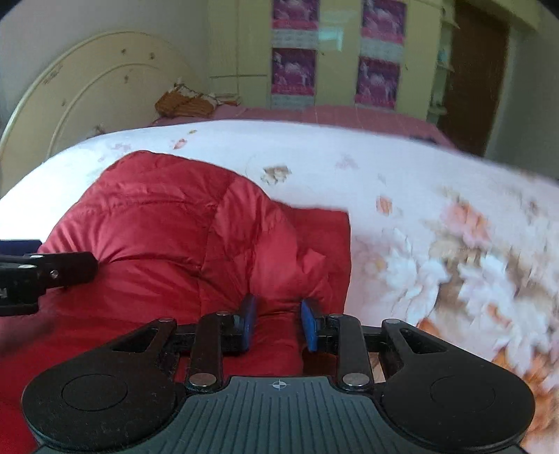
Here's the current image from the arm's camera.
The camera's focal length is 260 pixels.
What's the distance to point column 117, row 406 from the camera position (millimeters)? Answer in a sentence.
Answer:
Point column 117, row 406 lies at roughly 40 mm from the camera.
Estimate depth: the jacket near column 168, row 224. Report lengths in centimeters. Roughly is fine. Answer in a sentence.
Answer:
Looking through the camera, the jacket near column 168, row 224 is about 14 cm away.
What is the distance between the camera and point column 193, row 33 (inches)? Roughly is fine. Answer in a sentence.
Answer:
Relative to the camera, point column 193, row 33 sits at a depth of 58 in.
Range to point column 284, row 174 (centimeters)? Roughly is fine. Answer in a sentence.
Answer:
Looking through the camera, point column 284, row 174 is about 33 cm away.
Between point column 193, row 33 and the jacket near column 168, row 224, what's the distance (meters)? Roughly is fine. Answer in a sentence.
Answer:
The actual distance between point column 193, row 33 and the jacket near column 168, row 224 is close to 2.19 m.
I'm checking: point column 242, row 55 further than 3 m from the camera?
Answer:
No.
